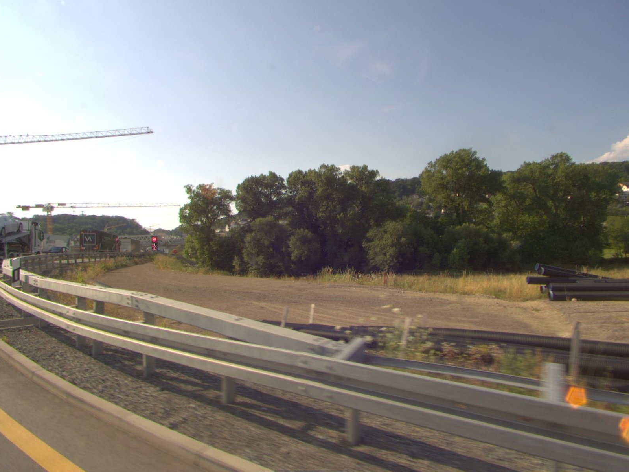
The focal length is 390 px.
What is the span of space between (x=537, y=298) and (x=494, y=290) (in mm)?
3310

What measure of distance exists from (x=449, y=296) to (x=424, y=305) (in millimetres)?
3518

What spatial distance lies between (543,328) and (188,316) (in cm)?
1036

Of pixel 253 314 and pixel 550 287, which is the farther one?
pixel 550 287

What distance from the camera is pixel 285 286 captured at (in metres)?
20.2

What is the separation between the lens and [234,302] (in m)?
14.4

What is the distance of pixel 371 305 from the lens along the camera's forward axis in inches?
571

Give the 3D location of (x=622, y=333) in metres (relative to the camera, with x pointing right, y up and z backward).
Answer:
(7.67, -2.34, -9.76)

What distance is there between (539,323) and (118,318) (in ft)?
39.5

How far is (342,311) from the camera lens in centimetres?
1305

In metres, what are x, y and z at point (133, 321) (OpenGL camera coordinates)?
(-4.68, -2.10, -9.80)

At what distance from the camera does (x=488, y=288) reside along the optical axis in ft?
62.7

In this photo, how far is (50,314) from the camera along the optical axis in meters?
5.74

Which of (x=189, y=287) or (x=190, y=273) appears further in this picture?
(x=190, y=273)

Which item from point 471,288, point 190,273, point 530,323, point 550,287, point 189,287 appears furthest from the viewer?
point 190,273

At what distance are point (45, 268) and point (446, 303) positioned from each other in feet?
75.8

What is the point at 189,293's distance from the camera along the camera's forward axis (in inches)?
655

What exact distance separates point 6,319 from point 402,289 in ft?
58.5

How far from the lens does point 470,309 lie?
46.0ft

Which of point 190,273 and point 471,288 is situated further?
point 190,273

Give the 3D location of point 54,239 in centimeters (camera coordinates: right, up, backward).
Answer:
(-4548, -57, -6631)

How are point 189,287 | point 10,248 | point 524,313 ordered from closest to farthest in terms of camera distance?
point 524,313
point 189,287
point 10,248

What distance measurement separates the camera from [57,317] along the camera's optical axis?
18.1ft
